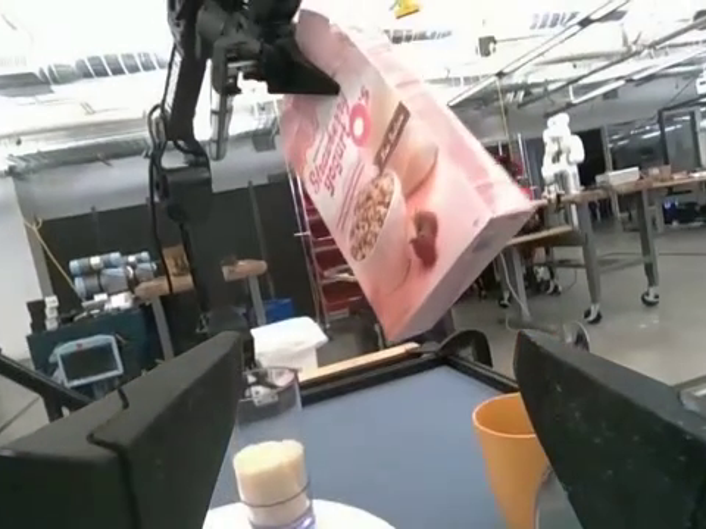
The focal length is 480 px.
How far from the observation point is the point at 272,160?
508.2 centimetres

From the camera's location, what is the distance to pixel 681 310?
3.480m

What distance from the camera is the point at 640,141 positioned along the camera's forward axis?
5.296 metres

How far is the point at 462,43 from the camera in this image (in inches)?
198.52

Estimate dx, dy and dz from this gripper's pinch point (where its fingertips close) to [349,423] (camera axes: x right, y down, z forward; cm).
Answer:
(-1.2, 20.7, 56.1)

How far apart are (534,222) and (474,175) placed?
3.683 m

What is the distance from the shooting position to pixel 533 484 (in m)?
0.352

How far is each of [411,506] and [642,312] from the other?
12.379 feet

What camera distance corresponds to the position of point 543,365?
9.5 cm

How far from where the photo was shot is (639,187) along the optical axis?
358.5 centimetres

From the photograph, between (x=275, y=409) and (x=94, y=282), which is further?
(x=94, y=282)

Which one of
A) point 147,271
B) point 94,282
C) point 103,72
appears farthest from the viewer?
point 103,72

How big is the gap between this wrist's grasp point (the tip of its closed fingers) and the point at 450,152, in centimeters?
31.0

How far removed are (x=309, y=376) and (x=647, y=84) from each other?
6033 mm

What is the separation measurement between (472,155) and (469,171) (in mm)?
17

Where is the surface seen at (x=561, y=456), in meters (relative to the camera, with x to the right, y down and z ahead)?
(0.039, 0.036, 0.090)

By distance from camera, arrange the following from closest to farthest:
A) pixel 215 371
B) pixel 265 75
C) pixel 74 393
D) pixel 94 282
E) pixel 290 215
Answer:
pixel 215 371 → pixel 265 75 → pixel 74 393 → pixel 94 282 → pixel 290 215

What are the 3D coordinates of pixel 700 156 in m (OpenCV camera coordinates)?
(3.614, -1.126, 5.064)

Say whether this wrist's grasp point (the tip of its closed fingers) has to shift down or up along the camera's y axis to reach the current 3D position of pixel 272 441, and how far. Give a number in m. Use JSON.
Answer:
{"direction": "down", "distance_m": 0.137}

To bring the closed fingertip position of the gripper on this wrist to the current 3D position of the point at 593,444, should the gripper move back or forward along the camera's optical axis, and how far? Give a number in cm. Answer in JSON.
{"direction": "back", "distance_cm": 2.9}

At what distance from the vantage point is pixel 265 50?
49.4 cm

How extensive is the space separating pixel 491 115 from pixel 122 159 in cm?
417.4

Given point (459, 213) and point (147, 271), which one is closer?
point (459, 213)

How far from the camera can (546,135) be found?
11.387 feet

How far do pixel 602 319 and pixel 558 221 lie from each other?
0.819m

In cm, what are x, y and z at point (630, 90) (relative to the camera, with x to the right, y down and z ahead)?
(309.4, -195.1, 541.3)

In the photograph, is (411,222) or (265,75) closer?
(411,222)
